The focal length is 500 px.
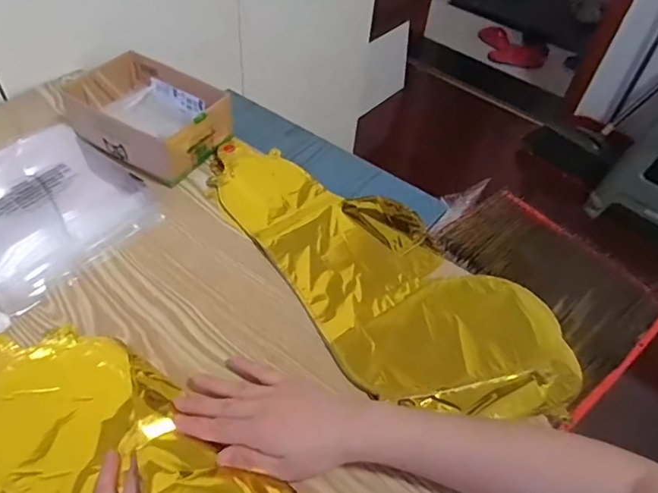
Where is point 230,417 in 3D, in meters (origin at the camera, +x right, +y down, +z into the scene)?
(-0.080, 0.138, 0.398)

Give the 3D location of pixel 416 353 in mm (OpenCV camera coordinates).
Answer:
(82, 101, 479)

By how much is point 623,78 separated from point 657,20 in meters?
0.209

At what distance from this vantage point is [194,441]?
397 mm

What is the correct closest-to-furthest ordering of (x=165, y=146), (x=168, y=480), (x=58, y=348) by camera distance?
(x=168, y=480) < (x=58, y=348) < (x=165, y=146)

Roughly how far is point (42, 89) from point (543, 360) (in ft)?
2.515

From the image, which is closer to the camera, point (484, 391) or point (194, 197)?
point (484, 391)

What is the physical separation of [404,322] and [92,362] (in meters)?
0.297

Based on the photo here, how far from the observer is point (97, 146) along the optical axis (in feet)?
2.095

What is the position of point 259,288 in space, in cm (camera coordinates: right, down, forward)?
(-7.3, 4.4, 52.3)

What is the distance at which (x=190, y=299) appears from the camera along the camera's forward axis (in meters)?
0.505

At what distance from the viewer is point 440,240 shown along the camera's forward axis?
90.8 cm

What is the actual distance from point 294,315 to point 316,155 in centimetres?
29.9

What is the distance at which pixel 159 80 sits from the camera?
2.234 feet

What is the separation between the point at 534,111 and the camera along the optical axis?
7.478ft

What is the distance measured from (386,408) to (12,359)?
34.0cm

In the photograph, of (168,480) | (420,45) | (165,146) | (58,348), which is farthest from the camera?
(420,45)

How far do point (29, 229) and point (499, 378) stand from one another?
0.520m

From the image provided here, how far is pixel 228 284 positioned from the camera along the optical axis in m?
0.523

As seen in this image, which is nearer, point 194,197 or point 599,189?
point 194,197

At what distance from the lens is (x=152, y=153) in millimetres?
583

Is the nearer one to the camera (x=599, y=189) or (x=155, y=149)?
(x=155, y=149)

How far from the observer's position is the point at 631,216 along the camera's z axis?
1.844 metres
